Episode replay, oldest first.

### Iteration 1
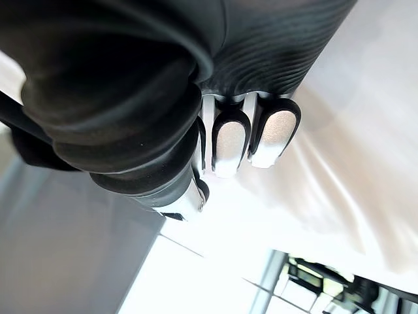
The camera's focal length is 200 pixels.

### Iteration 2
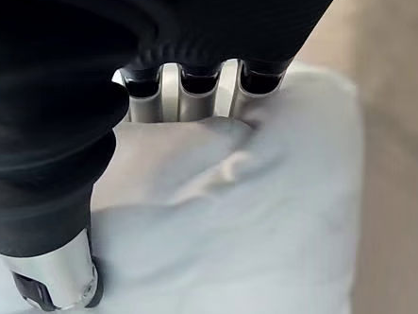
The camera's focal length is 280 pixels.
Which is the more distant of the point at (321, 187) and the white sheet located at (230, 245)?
The point at (321, 187).
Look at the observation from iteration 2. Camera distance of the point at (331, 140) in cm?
Approx. 15.4 cm.
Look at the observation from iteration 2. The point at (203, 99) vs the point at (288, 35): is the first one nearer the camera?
No.
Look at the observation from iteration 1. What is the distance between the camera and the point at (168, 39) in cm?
Approx. 5.2 cm.
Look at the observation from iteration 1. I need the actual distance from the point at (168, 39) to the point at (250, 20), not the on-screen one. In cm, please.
Approx. 2.6 cm.
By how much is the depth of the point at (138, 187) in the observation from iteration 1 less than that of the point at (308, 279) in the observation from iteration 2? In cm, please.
5.8 cm.
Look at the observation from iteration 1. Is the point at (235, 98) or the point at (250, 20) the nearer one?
The point at (250, 20).
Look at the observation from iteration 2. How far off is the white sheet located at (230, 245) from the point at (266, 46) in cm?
Approx. 8.0 cm.
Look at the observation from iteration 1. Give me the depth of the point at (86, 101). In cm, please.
Approx. 4.7 cm.
